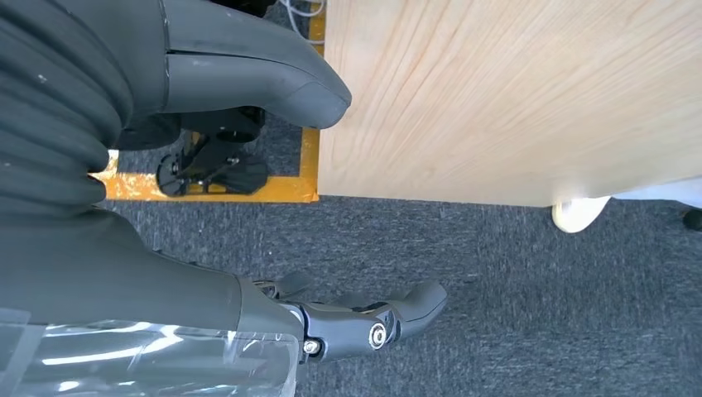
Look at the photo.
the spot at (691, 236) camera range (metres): 0.913
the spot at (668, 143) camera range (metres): 0.418
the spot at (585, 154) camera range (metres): 0.463
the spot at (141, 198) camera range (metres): 0.770
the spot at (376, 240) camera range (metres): 0.816
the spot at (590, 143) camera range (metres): 0.425
